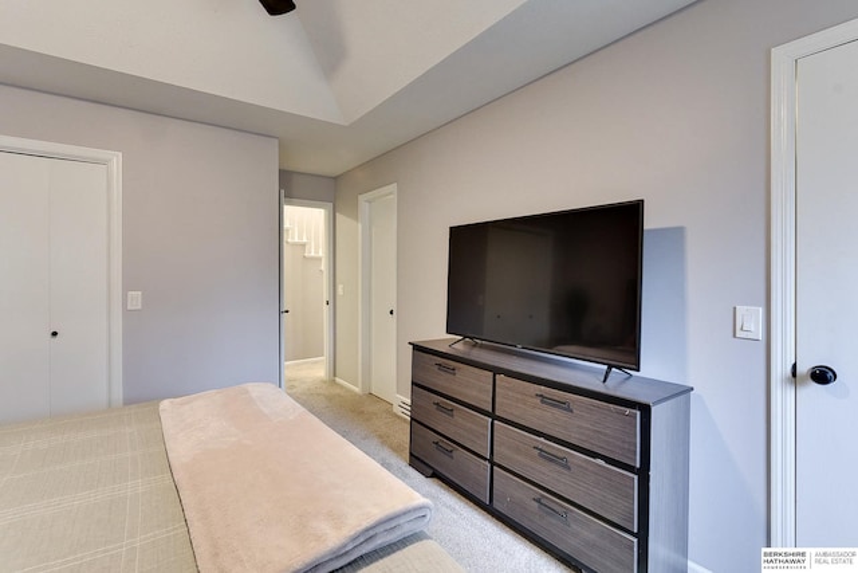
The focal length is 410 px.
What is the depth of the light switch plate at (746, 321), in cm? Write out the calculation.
Edges: (748, 305), (748, 339)
True size: about 13.3 cm
Size in pixels = 339 - 305 = 34 px
Depth = focal length * true size / size in pixels = 410 * 13.3 / 34 = 160.4 cm
